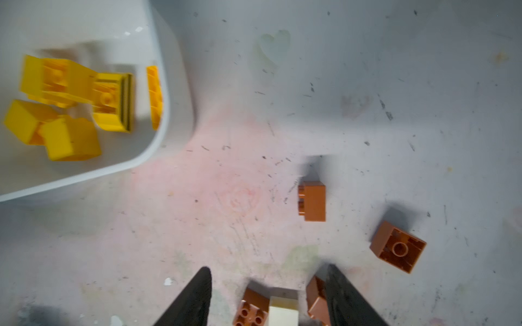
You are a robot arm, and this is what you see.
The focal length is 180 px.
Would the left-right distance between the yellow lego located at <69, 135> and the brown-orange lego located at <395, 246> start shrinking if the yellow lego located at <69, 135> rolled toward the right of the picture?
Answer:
yes
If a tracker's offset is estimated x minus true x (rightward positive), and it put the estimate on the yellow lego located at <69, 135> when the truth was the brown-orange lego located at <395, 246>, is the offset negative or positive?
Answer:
negative
